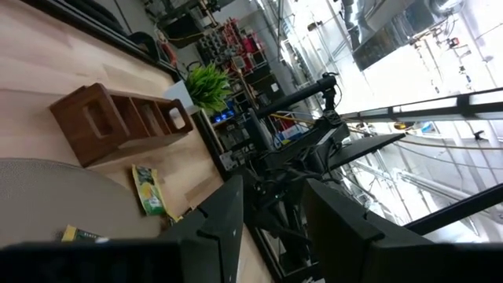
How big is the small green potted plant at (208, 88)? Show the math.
True span ≈ 11.4 cm
Endpoints: (202, 66), (214, 110)
Span in pixels = √((214 - 202)² + (110 - 66)²) = 46 px
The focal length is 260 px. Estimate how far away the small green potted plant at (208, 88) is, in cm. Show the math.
Distance from the camera = focal length × true span / span in pixels = 260 × 11.4 / 46 = 64.4 cm
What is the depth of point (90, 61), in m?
0.404
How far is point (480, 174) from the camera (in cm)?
332.6
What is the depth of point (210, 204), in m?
0.078
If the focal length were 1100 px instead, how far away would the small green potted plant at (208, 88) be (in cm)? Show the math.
Distance from the camera = focal length × true span / span in pixels = 1100 × 11.4 / 46 = 272.6 cm
